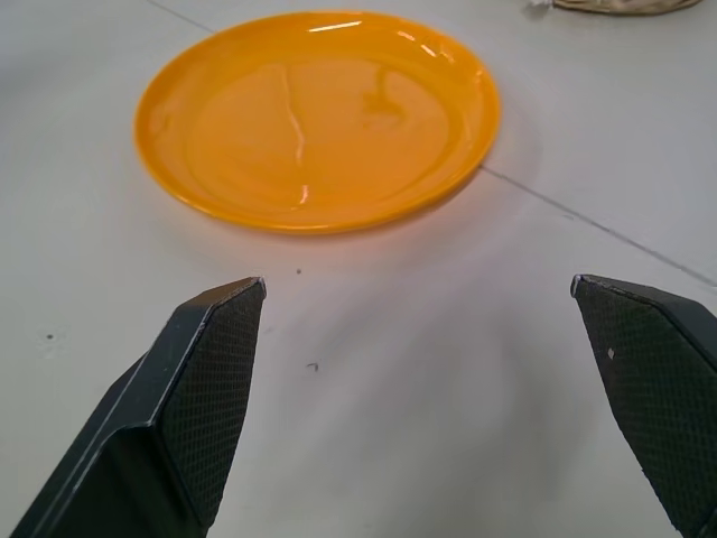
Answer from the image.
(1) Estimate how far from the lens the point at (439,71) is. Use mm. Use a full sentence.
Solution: The range from the camera to the point at (439,71) is 286 millimeters.
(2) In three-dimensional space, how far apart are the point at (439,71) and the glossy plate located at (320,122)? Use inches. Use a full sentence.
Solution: The direct distance between the point at (439,71) and the glossy plate located at (320,122) works out to 3.4 inches.
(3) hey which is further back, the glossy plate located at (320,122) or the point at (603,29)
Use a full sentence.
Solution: Between the point at (603,29) and the glossy plate located at (320,122), the one that lies farther from the camera is the point at (603,29).
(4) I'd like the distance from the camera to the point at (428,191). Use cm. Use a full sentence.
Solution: In camera coordinates, the point at (428,191) has a depth of 22.2 centimeters.
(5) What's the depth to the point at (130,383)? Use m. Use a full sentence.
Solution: Along the camera's viewing axis, the point at (130,383) is 0.063 meters out.
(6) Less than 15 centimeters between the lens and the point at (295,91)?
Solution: no
